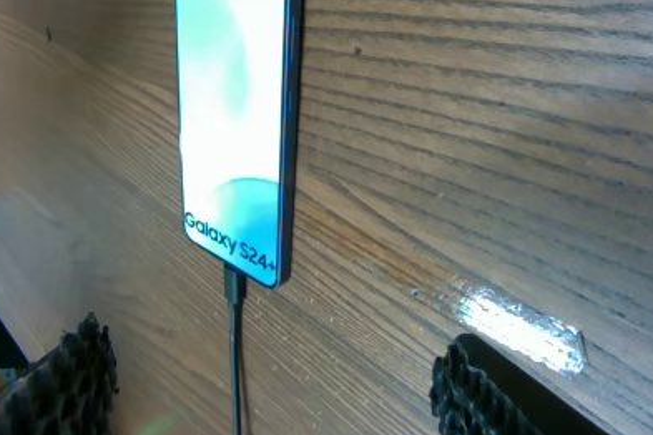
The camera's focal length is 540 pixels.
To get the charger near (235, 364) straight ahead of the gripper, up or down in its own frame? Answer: down
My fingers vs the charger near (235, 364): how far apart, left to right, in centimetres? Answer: left: 3.3
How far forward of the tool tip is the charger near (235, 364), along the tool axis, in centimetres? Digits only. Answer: 15.7
